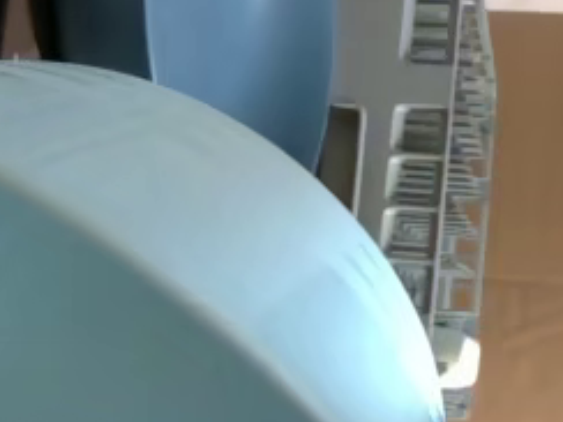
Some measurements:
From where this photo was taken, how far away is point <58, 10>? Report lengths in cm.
Roughly 26.1 cm.
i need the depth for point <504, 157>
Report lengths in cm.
Roughly 108.5 cm.
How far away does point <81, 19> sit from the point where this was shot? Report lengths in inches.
Roughly 9.9 in.
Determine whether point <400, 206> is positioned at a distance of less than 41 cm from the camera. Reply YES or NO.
NO.
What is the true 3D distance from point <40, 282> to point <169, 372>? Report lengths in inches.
Roughly 1.0 in.
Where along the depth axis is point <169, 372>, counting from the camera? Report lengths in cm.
Roughly 12.6 cm.
